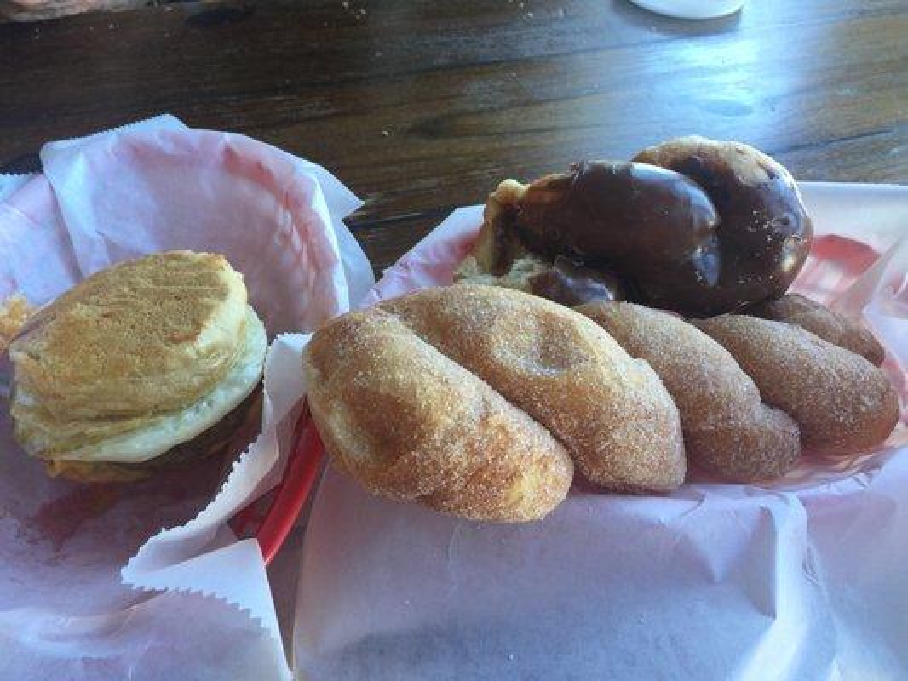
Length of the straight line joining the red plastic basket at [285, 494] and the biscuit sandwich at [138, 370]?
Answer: 6.1 centimetres.
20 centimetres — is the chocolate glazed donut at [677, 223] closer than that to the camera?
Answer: No.
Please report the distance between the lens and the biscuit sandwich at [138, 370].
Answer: 43.4 centimetres.
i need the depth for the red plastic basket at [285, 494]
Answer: 42.5 centimetres.
